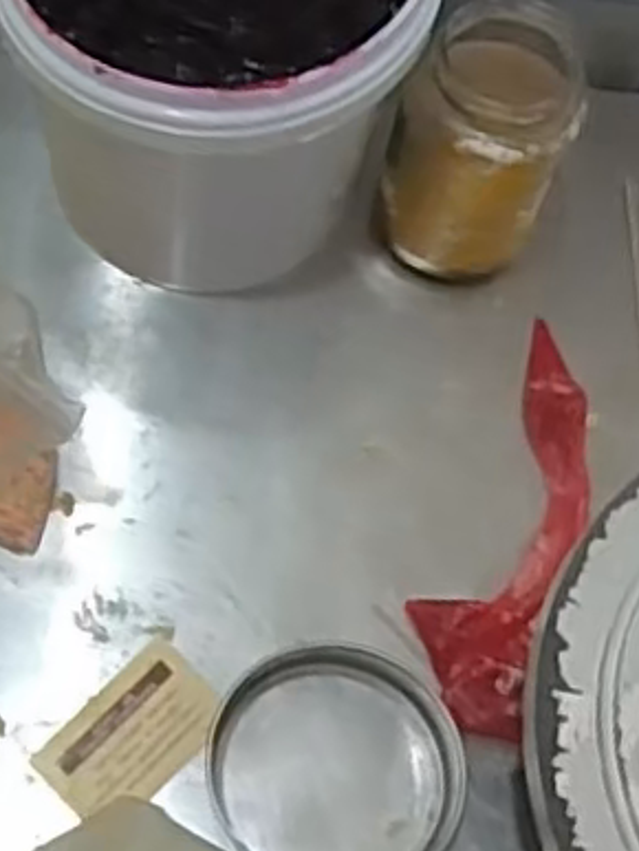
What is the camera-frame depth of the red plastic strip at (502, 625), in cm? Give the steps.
Opposite edges: (559, 351), (448, 709)
Actual size across the line of sight ≈ 19.1 cm
Size in the image = √((559 − 448)² + (709 − 351)²) = 375 px
Focal length ≈ 1250 px
Depth = focal length × actual size ÷ size in the image = 1250 × 19.1 ÷ 375 = 63.7 cm
